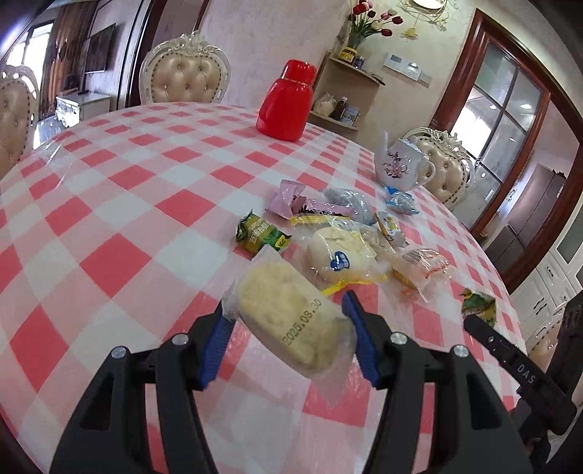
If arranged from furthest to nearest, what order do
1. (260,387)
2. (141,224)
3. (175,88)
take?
(175,88)
(141,224)
(260,387)

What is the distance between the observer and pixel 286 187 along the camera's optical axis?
318 mm

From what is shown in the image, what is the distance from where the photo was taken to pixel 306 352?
93mm

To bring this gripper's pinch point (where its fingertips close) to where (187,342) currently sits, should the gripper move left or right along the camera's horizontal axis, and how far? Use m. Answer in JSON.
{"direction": "left", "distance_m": 0.038}

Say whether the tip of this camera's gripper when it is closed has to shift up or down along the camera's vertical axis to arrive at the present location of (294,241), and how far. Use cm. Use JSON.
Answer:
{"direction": "up", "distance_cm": 3.4}

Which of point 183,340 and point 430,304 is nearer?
point 183,340

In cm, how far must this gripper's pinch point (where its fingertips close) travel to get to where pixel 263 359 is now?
6.2

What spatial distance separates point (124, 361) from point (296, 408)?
124 mm

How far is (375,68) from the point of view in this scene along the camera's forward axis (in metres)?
1.077

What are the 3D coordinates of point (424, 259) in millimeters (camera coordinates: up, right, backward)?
(-24, 172, -251)

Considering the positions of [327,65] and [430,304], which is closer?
[430,304]

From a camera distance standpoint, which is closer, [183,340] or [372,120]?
[183,340]

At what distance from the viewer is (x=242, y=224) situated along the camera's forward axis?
0.739ft

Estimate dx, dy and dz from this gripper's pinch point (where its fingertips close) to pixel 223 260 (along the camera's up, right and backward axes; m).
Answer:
(0.015, -0.065, -0.079)

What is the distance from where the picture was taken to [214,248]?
0.217 m

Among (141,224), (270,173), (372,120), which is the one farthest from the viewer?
(372,120)

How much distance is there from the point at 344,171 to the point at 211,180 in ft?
1.182

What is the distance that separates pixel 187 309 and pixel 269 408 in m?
0.098

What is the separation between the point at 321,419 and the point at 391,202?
438 mm

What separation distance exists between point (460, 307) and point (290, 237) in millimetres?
310

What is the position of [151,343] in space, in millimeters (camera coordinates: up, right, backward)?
(-74, -100, -126)

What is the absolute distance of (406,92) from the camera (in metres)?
1.085

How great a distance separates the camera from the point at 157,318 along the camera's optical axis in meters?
0.142

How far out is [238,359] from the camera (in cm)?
14.4

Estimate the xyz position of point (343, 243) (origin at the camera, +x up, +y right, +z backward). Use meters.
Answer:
(-0.003, 0.055, -0.226)

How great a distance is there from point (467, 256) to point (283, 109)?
0.631 m

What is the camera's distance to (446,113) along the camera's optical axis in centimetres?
104.7
